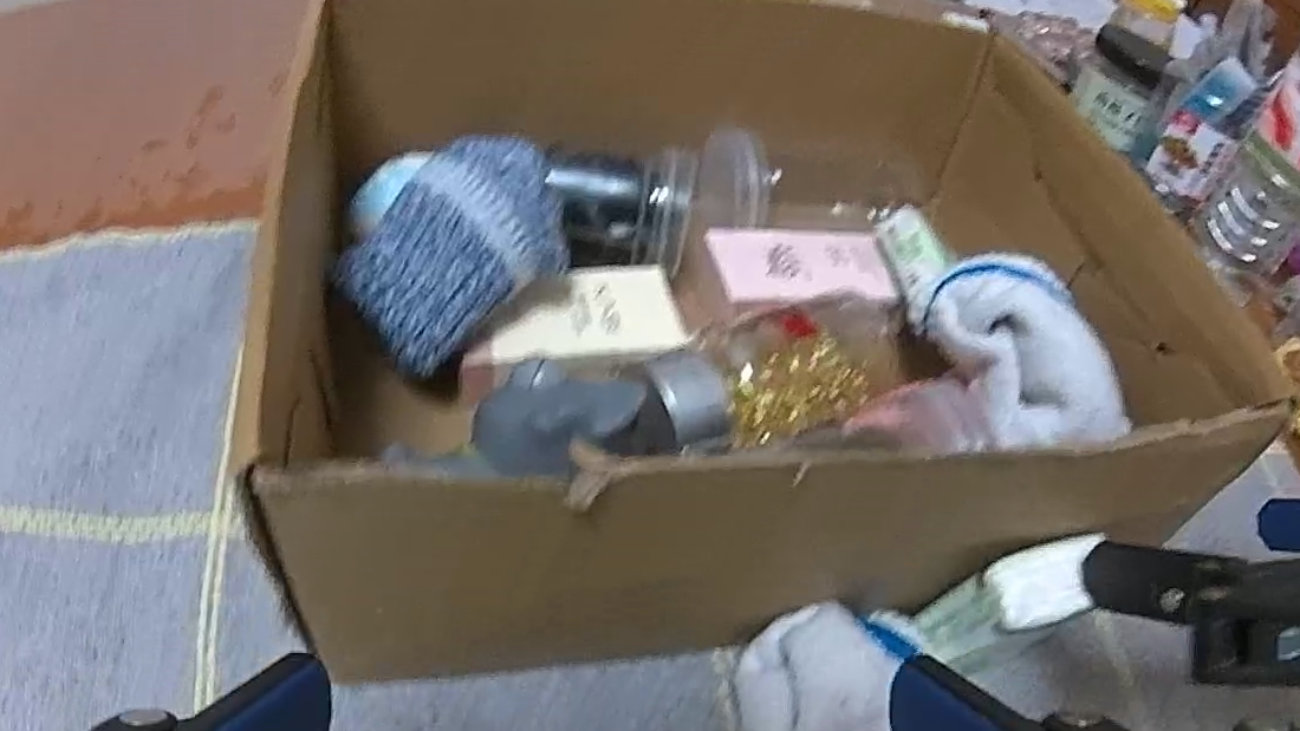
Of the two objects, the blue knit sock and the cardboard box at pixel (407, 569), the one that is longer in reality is the cardboard box.
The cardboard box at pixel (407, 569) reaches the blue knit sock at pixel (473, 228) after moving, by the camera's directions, 0.0 inches to the right, 3.7 inches up and 3.2 inches forward.
